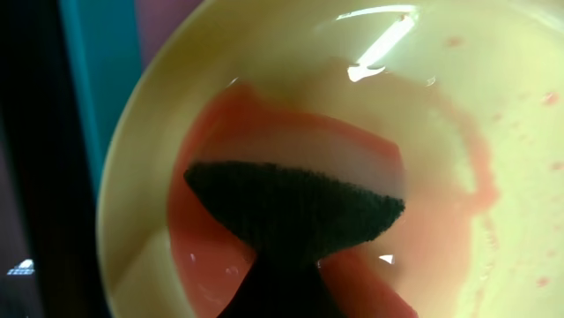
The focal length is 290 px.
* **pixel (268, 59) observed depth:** 8.6cm
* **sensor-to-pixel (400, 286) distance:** 10.6cm
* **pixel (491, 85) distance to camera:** 8.8cm
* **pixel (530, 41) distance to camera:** 8.5cm
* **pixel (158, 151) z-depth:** 9.1cm
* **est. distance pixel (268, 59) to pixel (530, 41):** 7.9cm
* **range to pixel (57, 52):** 8.6cm
